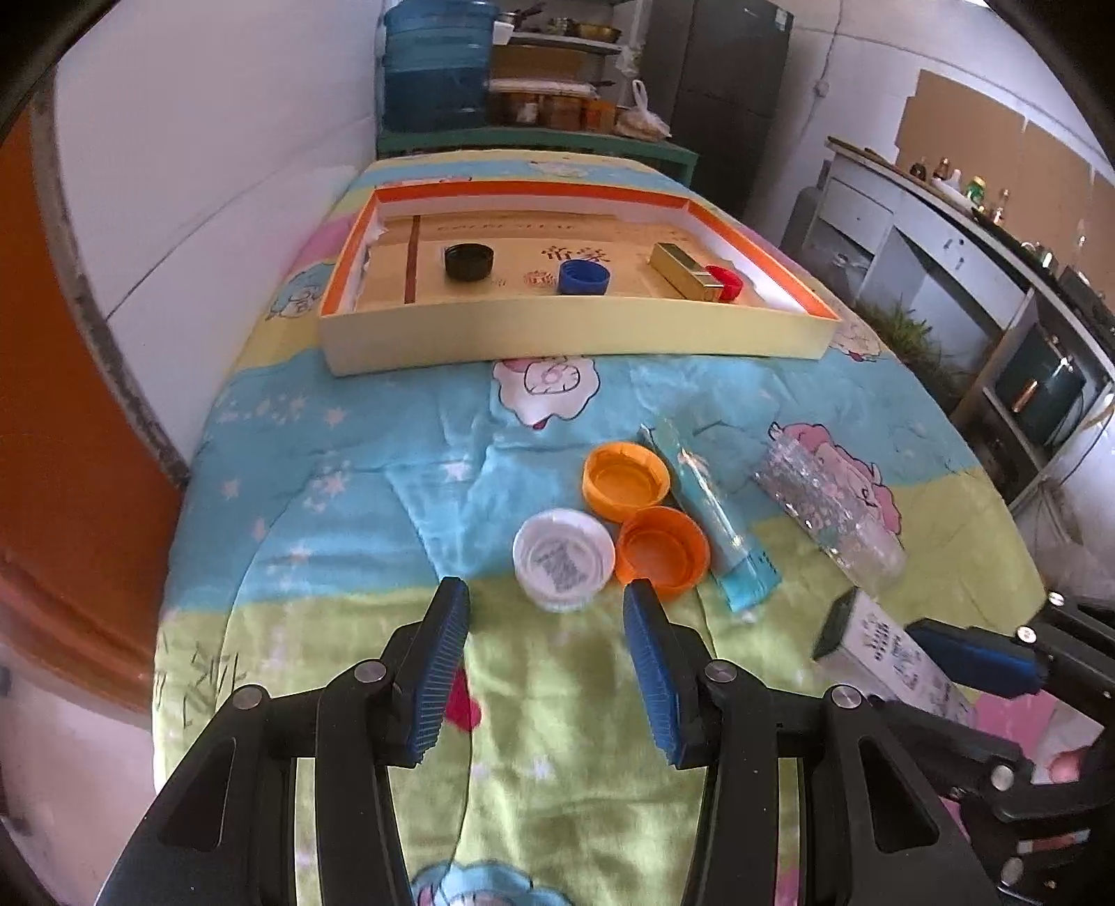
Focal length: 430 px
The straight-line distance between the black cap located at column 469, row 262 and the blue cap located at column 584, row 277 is 7.1 centimeters.
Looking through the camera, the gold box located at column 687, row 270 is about 25.2 centimeters away.
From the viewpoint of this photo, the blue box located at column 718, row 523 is 14.2 centimeters away.
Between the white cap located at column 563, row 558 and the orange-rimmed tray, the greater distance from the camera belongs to the orange-rimmed tray.
